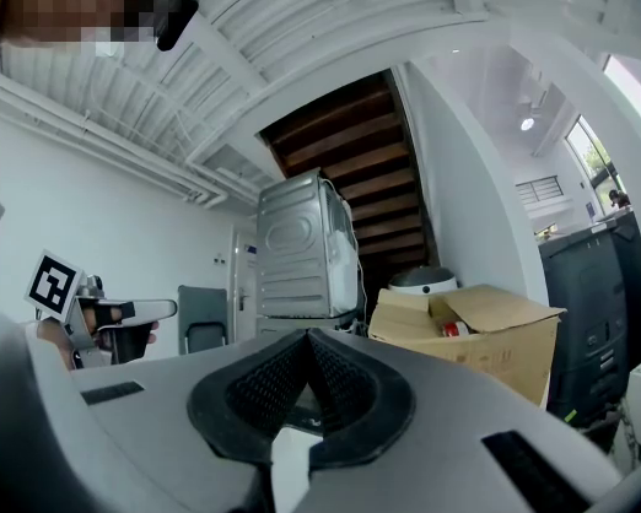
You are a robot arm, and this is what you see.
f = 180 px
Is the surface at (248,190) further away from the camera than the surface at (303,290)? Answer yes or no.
Yes
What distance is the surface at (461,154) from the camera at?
Around 0.77 m.
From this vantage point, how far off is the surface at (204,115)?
Looks like 1.27 m.
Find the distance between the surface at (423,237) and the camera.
2.07 m from the camera.
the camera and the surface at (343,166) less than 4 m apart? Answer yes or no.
Yes
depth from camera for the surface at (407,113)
Somewhere near 1.28 m.
